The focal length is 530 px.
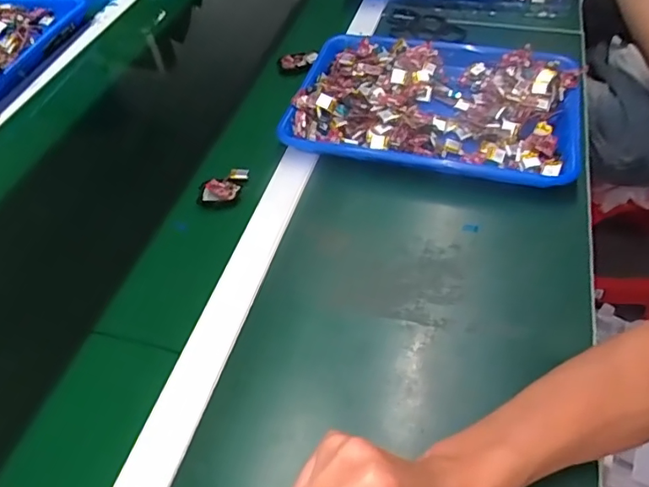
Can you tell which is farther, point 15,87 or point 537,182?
point 15,87

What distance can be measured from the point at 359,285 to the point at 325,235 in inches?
2.74

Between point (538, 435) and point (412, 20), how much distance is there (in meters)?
0.67

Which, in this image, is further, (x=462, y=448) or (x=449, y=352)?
(x=449, y=352)

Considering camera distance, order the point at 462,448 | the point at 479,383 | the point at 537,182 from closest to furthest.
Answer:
the point at 462,448
the point at 479,383
the point at 537,182

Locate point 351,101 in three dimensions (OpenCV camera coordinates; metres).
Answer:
(0.032, -0.169, 0.631)

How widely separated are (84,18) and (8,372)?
803 millimetres

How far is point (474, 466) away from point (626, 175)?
2.444 ft

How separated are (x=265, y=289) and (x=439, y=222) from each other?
19.5cm

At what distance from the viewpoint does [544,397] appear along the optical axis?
1.188 ft

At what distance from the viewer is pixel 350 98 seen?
0.63 m

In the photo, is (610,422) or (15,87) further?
(15,87)

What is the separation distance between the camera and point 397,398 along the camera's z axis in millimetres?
425

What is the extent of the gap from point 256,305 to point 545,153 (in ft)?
1.14

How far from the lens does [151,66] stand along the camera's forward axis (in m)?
2.72

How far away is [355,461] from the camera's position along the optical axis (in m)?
0.28

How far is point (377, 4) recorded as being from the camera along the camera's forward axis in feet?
2.80

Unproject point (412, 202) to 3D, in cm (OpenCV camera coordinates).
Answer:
(9.7, -4.6, 58.2)

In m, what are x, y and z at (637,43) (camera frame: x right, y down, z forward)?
(0.526, -0.336, 0.884)

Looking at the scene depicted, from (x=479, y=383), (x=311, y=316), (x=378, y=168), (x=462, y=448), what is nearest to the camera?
(x=462, y=448)

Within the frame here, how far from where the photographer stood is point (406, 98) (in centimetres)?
66.6

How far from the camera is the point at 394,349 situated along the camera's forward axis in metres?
0.46

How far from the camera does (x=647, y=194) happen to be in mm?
975
